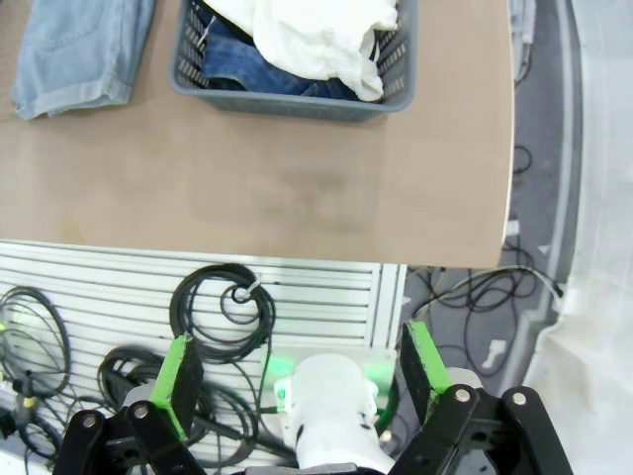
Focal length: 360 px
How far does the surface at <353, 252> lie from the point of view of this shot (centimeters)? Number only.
44.9
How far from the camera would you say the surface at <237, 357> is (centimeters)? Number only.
60.0
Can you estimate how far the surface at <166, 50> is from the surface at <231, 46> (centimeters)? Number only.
14.4
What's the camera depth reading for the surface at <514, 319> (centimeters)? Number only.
147.3
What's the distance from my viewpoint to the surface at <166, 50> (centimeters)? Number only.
38.9
